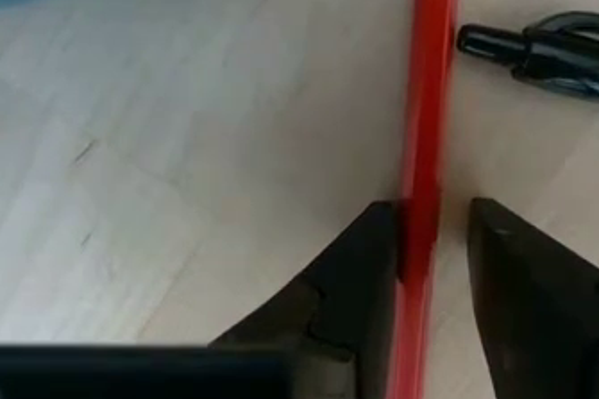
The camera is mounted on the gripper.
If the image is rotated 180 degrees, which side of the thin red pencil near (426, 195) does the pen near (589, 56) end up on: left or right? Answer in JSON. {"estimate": "left"}
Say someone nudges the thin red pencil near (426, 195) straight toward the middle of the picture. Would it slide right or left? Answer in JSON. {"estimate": "left"}
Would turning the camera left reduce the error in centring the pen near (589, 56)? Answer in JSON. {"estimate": "no"}
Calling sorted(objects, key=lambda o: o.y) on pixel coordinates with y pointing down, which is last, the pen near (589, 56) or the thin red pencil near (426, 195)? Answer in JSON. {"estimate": "the thin red pencil"}
